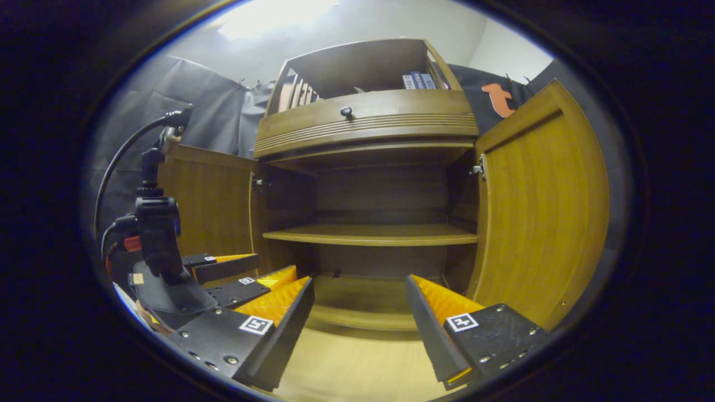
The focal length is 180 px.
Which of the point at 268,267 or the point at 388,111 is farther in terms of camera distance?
the point at 268,267

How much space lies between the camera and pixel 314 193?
2.395 feet

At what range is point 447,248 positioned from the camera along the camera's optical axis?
23.66 inches

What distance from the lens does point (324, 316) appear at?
45.2cm

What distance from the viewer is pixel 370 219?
0.70 meters

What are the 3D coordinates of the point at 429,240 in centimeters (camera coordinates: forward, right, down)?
(34.6, 14.9, 8.4)

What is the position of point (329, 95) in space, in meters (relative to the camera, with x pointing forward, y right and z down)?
(0.681, -0.134, -0.580)

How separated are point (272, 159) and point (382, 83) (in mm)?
607

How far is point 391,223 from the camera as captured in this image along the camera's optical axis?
2.244 feet

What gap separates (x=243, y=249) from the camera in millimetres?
367

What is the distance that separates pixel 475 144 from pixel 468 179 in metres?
0.11

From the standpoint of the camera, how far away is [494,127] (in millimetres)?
204

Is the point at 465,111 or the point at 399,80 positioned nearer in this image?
the point at 465,111

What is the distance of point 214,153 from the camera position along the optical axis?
277mm

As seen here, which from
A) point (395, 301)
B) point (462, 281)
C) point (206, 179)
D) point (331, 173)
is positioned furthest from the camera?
point (331, 173)

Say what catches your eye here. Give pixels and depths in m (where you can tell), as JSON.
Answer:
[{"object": "cabinet", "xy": [363, 120], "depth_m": 0.336}, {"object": "black cable", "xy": [113, 161]}]

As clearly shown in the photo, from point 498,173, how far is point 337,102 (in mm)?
375

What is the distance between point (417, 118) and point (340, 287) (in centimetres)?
70.9
